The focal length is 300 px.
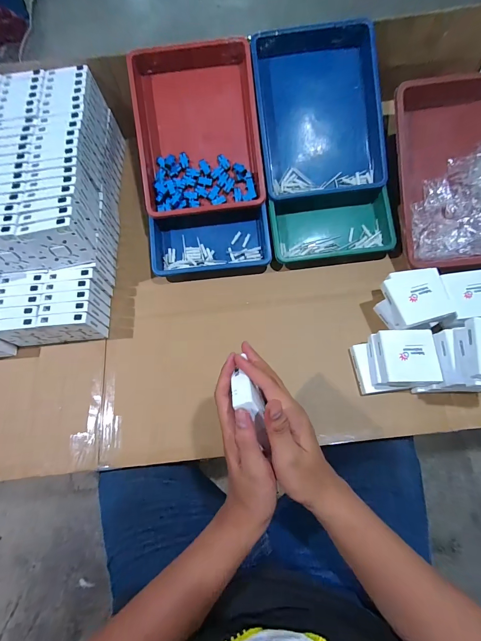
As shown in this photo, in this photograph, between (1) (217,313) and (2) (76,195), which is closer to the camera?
(2) (76,195)

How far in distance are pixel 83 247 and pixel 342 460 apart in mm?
562

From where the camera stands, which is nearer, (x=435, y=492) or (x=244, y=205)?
(x=244, y=205)

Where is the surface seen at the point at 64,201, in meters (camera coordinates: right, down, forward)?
(-0.285, -0.193, 0.486)

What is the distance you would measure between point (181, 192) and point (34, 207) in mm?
259

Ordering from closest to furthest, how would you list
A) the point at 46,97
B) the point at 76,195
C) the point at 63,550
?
the point at 76,195
the point at 46,97
the point at 63,550

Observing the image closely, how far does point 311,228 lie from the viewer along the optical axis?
63.2cm

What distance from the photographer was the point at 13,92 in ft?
1.88

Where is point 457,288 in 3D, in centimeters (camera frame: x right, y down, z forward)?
(37.1, -5.4, 51.2)

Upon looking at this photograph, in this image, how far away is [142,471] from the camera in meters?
0.52

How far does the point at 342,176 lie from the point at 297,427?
52.8 centimetres

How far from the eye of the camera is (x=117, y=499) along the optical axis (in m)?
0.51

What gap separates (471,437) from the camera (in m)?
1.17

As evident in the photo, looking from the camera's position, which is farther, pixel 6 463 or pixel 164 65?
pixel 164 65

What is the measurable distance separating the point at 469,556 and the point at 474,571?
4.2 cm

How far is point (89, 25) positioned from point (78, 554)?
2927 mm

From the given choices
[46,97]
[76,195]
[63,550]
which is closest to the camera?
[76,195]

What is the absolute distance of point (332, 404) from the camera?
1.685ft

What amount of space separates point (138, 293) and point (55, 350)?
192mm

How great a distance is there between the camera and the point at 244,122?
0.60 meters

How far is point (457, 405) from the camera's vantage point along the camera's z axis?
51.5 centimetres

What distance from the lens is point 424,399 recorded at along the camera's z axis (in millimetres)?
510

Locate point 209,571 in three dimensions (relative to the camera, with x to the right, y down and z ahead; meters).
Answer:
(-0.031, 0.253, 0.301)
